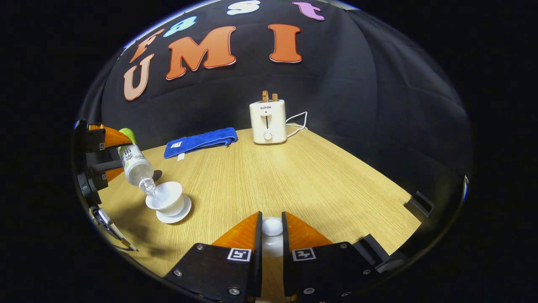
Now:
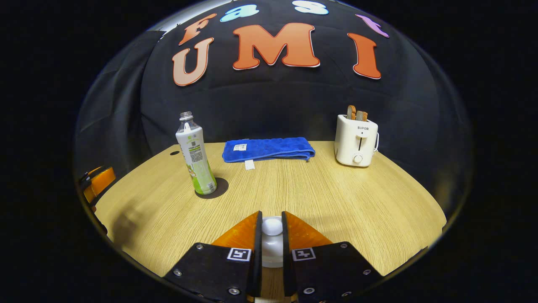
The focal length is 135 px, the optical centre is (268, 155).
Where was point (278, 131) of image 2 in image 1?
[207, 125]
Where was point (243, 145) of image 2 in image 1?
[179, 143]
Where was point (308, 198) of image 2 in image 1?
[214, 173]
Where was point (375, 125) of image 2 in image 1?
[281, 103]
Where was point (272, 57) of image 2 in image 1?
[195, 63]
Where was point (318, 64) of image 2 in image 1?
[234, 61]
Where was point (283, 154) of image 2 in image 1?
[207, 143]
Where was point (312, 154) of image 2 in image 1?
[234, 139]
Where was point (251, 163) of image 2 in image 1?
[183, 155]
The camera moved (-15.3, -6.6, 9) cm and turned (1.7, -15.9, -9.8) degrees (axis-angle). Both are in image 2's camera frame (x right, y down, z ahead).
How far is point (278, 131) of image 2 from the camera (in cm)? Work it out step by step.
Same point in image 1: (207, 125)
Lens distortion: too large to triangulate
Depth ≈ 66.3 cm
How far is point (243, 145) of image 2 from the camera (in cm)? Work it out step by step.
Same point in image 1: (179, 143)
Lens distortion: too large to triangulate
Depth ≈ 59.4 cm
